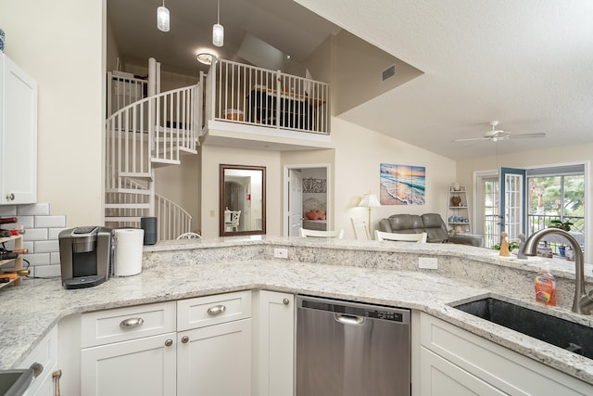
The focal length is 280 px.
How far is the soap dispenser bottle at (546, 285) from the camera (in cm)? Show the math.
Opposite edges: (545, 265), (546, 304)
Physical size ≈ 18.2 cm
Size in the image = √((546 − 545)² + (304 − 265)²) = 39 px
Distance = focal length × physical size ÷ size in the image = 280 × 18.2 ÷ 39 = 130.7 cm
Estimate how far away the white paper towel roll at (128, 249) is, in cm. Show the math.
Opposite edges: (128, 228), (127, 276)
Physical size ≈ 30.4 cm
Size in the image = √((128 − 127)² + (276 − 228)²) = 48 px
Distance = focal length × physical size ÷ size in the image = 280 × 30.4 ÷ 48 = 177.3 cm
